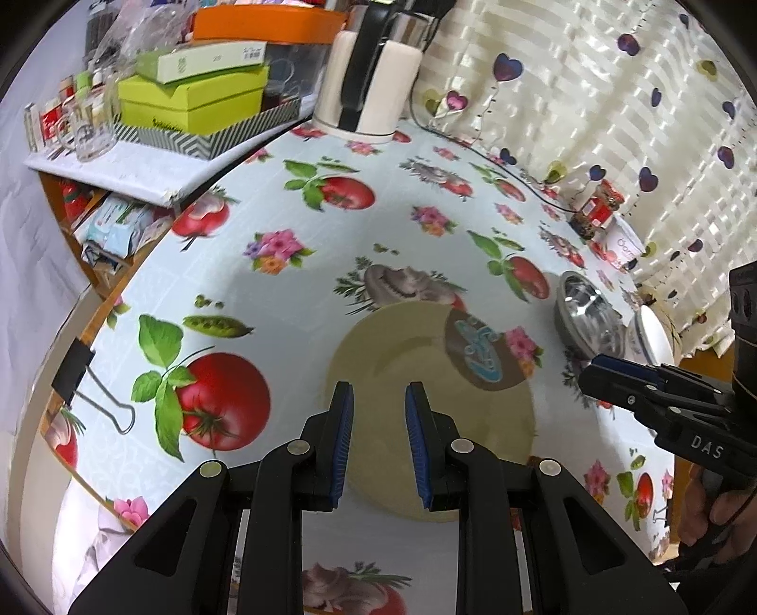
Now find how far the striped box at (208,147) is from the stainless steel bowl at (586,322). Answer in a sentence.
I'd say 52.3 cm.

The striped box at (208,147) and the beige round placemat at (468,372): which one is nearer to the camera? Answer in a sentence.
The beige round placemat is nearer.

